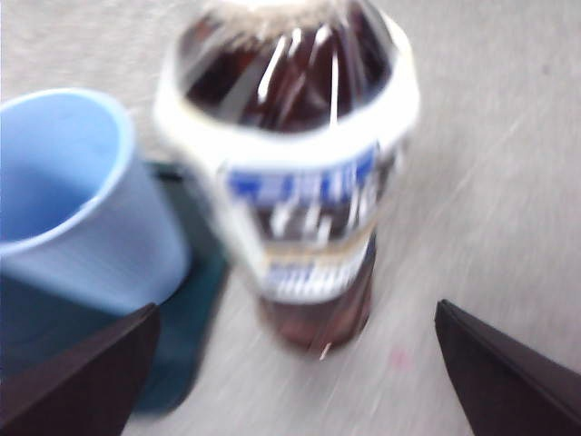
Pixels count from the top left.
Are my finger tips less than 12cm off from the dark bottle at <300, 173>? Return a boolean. True
